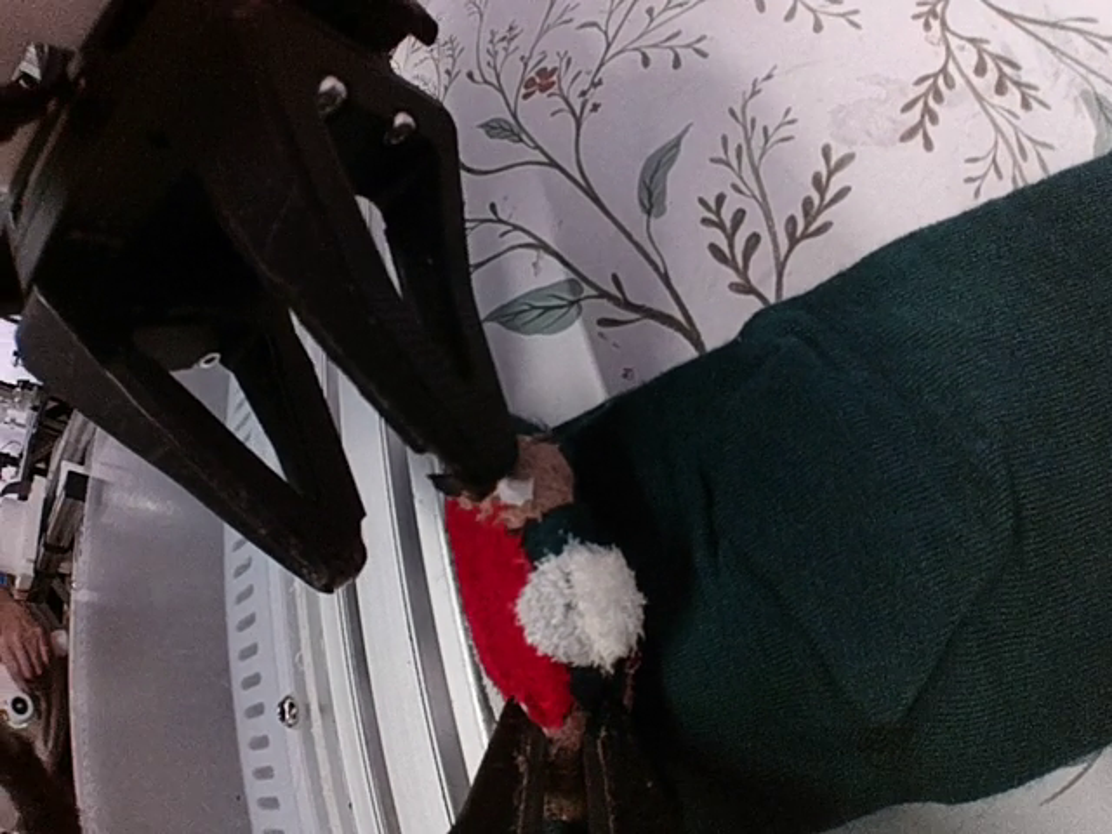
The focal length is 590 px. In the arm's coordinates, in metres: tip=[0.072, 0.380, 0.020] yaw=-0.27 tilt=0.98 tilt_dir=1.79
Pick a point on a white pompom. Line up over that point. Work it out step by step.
White pompom: pixel (582, 603)
Spot straight below the gripper: (606, 708)
Error right in the image ≈ 0.013 m (measured parallel to the ground, though from here the point appears left of the landing spot)
Error up in the image ≈ 0.019 m
Image right, in the arm's axes = (cos(yaw), sin(yaw)) = (cos(-0.27), sin(-0.27)) = (0.964, -0.267)
Image up, in the arm's axes = (-sin(yaw), cos(yaw)) = (0.267, 0.964)
Move = error right × image right + error up × image up = 0.013 × (0.964, -0.267) + 0.019 × (0.267, 0.964) = (0.018, 0.015) m
Target = tip + move = (0.072, 0.380) + (0.018, 0.015) = (0.090, 0.395) m
Length of the move = √(0.018² + 0.015²) = 0.023 m
Already lined up (within 0.02 m)? 0.023 ≥ 0.02, so no
